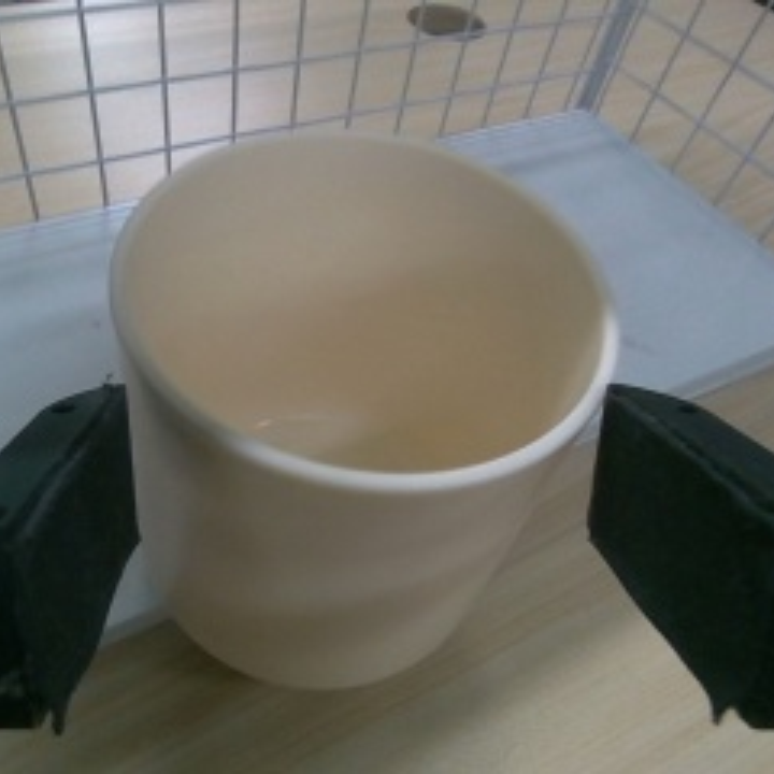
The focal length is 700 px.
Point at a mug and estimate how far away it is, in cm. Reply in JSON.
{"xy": [366, 320], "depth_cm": 17.5}
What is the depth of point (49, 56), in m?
0.355
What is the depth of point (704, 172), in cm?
34.5
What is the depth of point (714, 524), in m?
0.076
